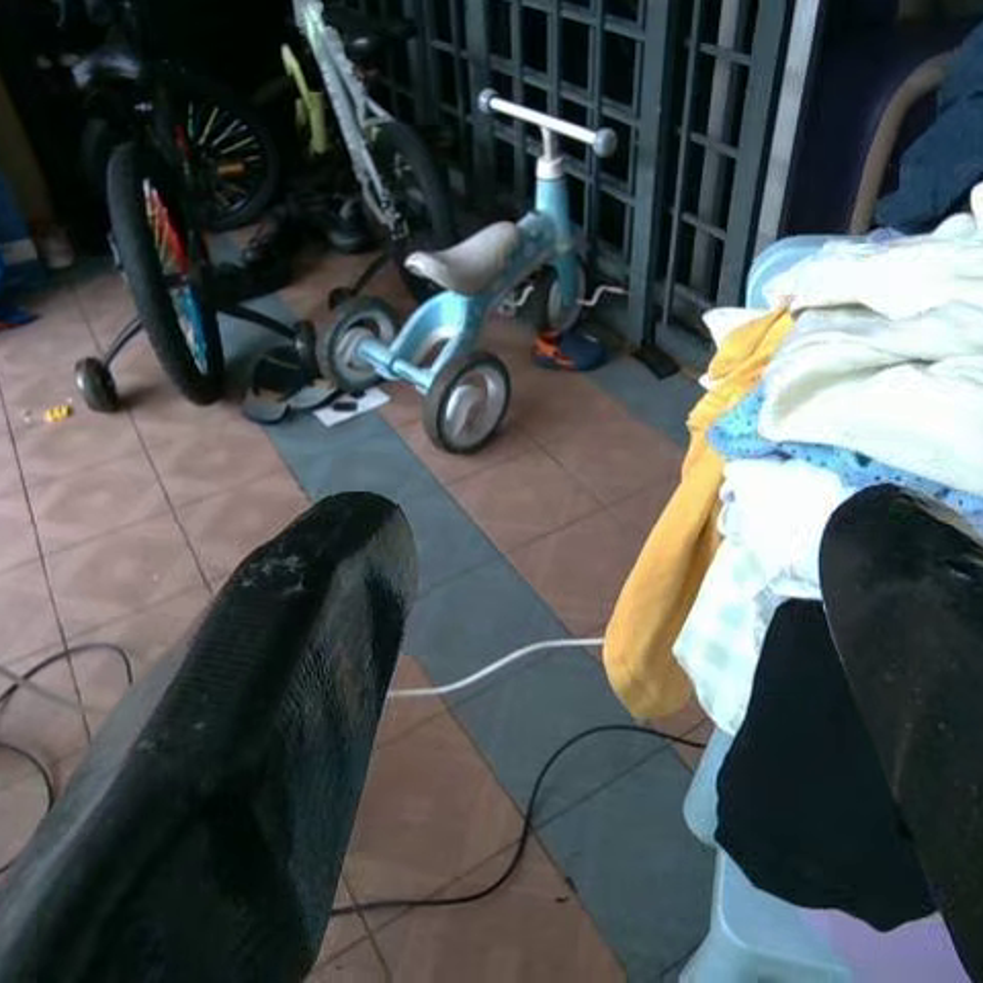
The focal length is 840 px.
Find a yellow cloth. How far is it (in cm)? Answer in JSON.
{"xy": [670, 549], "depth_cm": 45.7}
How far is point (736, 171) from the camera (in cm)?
135.5
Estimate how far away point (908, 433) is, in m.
0.27
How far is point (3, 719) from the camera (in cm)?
100.2
